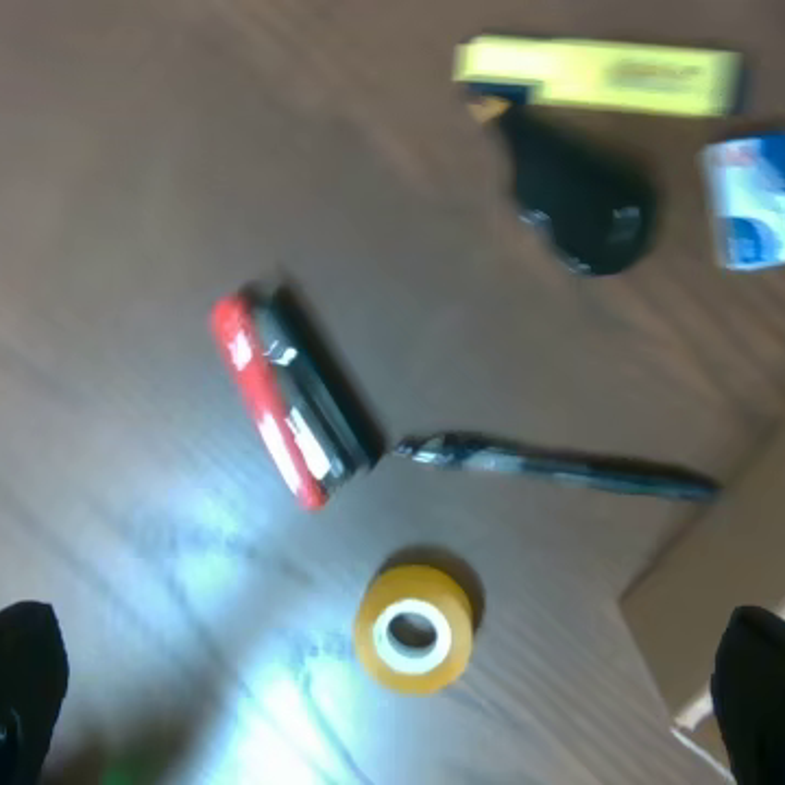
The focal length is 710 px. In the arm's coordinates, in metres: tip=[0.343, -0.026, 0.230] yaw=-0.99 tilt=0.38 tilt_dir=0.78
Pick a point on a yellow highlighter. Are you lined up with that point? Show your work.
Yellow highlighter: at (554, 73)
Spot straight below the gripper: (422, 422)
Gap right in the image ~ 0.055 m
Gap up in the image ~ 0.151 m
Image right, in the arm's axes = (cos(yaw), sin(yaw)) = (cos(-0.99), sin(-0.99)) = (0.549, -0.836)
Image up, in the arm's axes = (-sin(yaw), cos(yaw)) = (0.836, 0.549)
Move = gap right * image right + gap up * image up = 0.055 * (0.549, -0.836) + 0.151 * (0.836, 0.549) = (0.156, 0.037) m
Goal = tip + move = (0.343, -0.026) + (0.156, 0.037) = (0.499, 0.011) m
Distance to move = sqrt(0.156**2 + 0.037**2) = 0.160 m
Lined up (within 0.02 m)? 0.160 >= 0.02, so no
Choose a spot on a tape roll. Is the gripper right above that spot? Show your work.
Tape roll: at (413, 624)
Spot straight below the gripper: (422, 422)
Gap right in the image ~ -0.003 m
Gap up in the image ~ -0.099 m
Image right, in the arm's axes = (cos(yaw), sin(yaw)) = (cos(-0.99), sin(-0.99)) = (0.549, -0.836)
Image up, in the arm's axes = (-sin(yaw), cos(yaw)) = (0.836, 0.549)
Move = gap right * image right + gap up * image up = -0.003 * (0.549, -0.836) + (-0.099) * (0.836, 0.549) = (-0.084, -0.052) m
Goal = tip + move = (0.343, -0.026) + (-0.084, -0.052) = (0.259, -0.078) m
Distance to move = sqrt((-0.084)**2 + (-0.052)**2) = 0.099 m
Lined up (within 0.02 m)? 0.099 >= 0.02, so no
